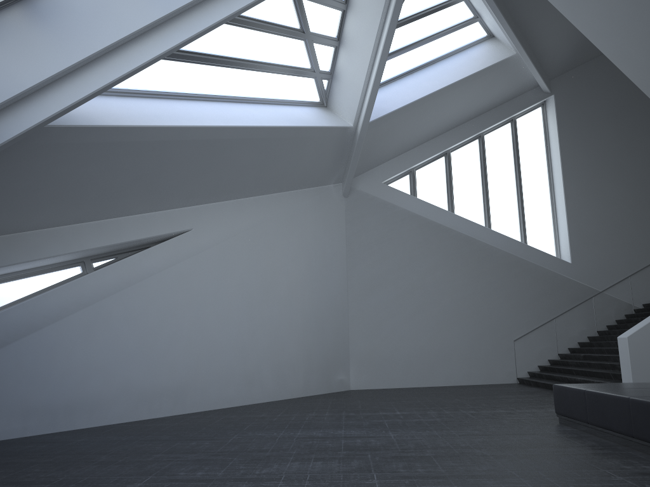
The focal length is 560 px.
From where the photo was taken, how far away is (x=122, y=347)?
9754 millimetres

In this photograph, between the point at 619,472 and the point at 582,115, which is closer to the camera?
the point at 619,472

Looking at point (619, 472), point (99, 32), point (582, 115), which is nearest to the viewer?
point (619, 472)

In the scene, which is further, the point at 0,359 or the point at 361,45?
the point at 361,45

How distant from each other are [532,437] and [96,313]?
6.98m

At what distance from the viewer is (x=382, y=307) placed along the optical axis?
1642 centimetres

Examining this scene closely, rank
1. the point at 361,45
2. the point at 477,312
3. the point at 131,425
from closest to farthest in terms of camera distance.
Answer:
the point at 131,425 → the point at 361,45 → the point at 477,312

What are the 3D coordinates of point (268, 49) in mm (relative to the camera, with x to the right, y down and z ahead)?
(-1220, -4225, 12225)

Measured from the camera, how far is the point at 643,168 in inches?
775

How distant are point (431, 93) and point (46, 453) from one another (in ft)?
43.1

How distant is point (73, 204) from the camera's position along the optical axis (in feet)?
30.6

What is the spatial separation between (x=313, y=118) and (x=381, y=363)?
23.4ft

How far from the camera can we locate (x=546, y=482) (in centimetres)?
488

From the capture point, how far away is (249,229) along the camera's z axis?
42.5 ft

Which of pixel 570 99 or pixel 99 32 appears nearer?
pixel 99 32

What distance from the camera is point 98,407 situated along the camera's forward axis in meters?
9.24

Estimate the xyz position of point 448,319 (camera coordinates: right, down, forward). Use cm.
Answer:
(370, 227, 1686)

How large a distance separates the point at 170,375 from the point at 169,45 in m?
5.87

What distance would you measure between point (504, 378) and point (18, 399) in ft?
43.7

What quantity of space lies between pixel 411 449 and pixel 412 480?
151cm

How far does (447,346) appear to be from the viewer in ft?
54.7

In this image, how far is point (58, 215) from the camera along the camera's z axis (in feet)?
30.3

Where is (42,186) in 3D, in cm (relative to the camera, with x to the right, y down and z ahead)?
(-433, -88, 863)
